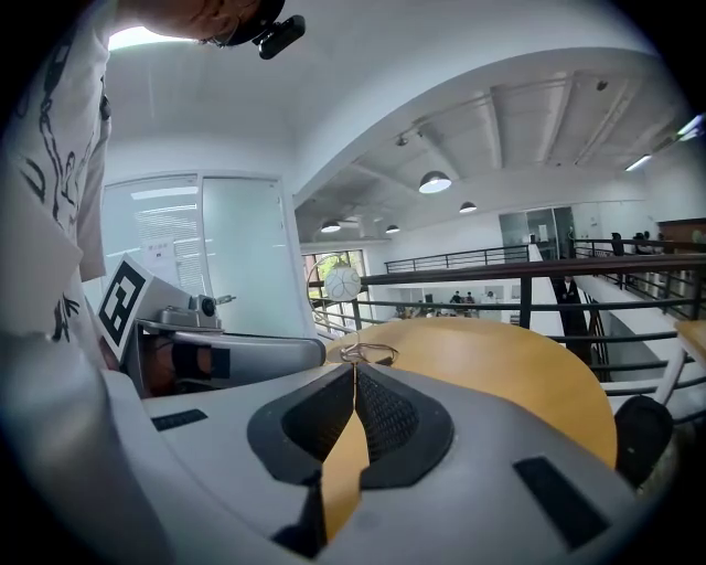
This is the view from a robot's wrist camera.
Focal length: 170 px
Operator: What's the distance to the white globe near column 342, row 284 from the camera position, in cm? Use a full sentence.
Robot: The distance from the camera to the white globe near column 342, row 284 is 54.2cm.
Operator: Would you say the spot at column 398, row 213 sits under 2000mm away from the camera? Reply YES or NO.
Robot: NO
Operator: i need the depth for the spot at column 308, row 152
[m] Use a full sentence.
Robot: The z-distance from the camera to the spot at column 308, row 152 is 1.640m.
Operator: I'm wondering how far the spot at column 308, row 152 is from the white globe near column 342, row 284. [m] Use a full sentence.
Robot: The Euclidean distance from the white globe near column 342, row 284 to the spot at column 308, row 152 measures 1.936m.
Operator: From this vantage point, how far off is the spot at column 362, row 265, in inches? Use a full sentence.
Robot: The distance between the lens and the spot at column 362, row 265 is 249.1in.
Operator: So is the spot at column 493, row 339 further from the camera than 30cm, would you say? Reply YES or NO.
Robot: YES
